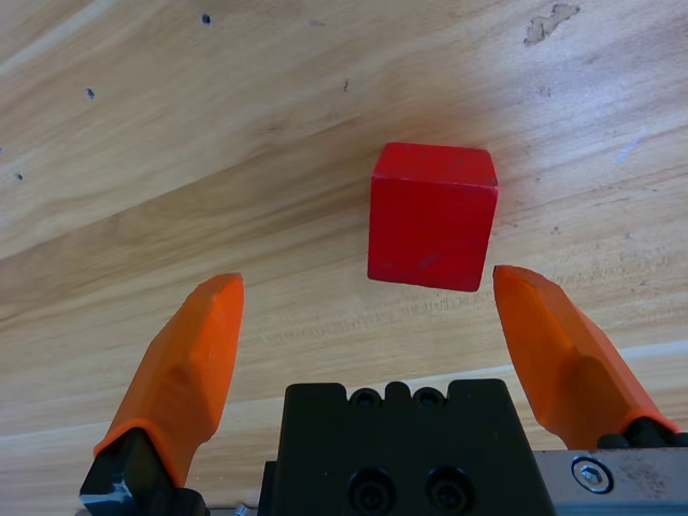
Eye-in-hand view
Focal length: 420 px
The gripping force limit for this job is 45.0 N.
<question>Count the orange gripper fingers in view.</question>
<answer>Two</answer>
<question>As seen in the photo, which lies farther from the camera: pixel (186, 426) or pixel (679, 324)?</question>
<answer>Pixel (679, 324).</answer>
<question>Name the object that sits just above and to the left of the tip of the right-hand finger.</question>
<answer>A red cube</answer>
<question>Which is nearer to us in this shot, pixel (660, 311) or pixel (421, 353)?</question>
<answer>Pixel (660, 311).</answer>
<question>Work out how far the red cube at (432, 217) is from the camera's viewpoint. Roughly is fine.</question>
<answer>14 cm.</answer>
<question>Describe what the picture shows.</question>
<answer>A gripper with two orange fingers is open over a light wooden surface, with a red block lying just ahead of it.</answer>
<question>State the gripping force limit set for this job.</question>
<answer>The gripping force limit is 45.0 N.</answer>
